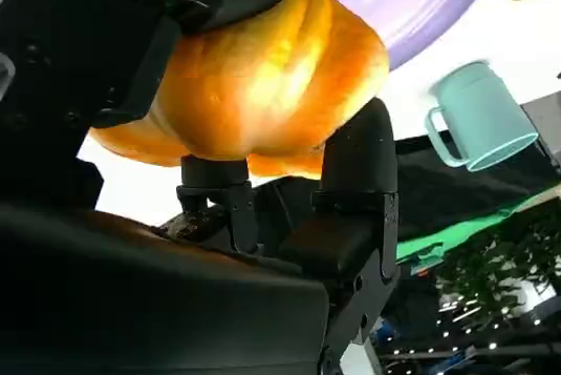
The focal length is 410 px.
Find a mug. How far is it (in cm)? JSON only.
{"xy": [490, 128], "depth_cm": 39.7}
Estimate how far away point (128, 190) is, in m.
0.374
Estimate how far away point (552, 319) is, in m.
4.591
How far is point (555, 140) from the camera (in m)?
1.828
